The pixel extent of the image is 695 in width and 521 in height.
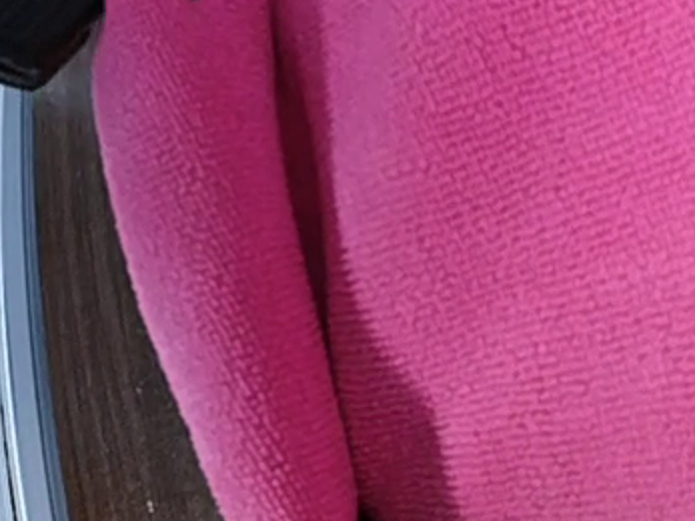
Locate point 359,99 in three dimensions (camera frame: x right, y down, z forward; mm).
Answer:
(2, -21, 85)

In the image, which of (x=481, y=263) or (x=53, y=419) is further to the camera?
(x=53, y=419)

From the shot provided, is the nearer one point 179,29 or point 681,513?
point 681,513

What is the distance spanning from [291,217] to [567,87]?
0.039 m

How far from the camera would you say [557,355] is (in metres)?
0.071

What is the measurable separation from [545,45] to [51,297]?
0.181 meters

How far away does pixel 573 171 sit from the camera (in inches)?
2.71

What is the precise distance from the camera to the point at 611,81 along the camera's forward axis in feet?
0.214

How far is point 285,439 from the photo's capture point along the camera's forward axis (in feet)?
0.252

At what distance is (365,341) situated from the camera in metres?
0.084

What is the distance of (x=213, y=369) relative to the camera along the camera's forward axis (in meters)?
0.078

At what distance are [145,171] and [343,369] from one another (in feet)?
0.115

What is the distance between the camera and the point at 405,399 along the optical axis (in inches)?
3.21

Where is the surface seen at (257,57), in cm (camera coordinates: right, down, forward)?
(-1.2, -2.8, 9.1)

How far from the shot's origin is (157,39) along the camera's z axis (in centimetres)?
8.3

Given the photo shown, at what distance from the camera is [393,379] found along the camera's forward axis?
0.082m

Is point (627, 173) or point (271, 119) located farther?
point (271, 119)

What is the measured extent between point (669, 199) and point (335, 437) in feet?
0.153

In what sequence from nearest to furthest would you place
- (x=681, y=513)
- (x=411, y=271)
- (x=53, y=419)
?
1. (x=681, y=513)
2. (x=411, y=271)
3. (x=53, y=419)

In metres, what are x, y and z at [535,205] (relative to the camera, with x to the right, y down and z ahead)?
(0.020, -0.006, 0.072)

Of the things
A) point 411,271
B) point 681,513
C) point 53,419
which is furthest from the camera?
point 53,419

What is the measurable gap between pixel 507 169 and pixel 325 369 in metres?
0.033

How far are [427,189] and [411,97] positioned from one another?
1.1cm
